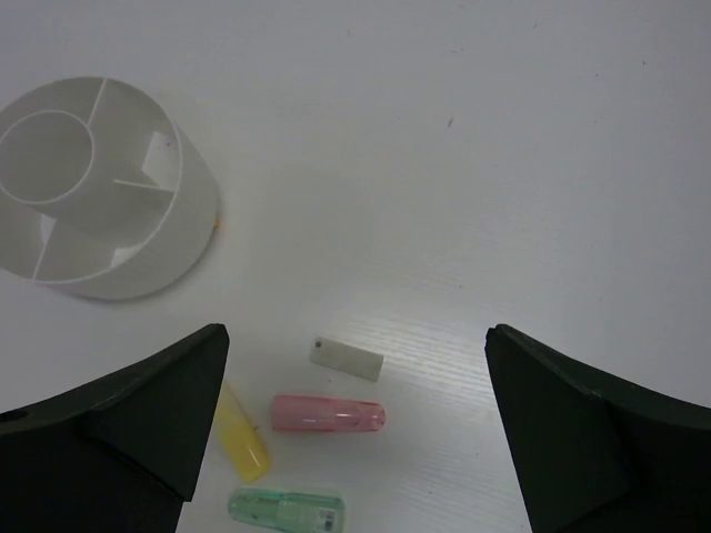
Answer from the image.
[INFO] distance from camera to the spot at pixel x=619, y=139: 37.7 cm
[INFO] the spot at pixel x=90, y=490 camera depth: 7.5 cm
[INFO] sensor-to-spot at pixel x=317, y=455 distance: 32.7 cm
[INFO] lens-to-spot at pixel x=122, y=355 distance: 34.6 cm
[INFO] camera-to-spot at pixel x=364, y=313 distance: 35.0 cm
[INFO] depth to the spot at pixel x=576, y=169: 37.2 cm
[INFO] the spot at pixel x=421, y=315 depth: 34.8 cm
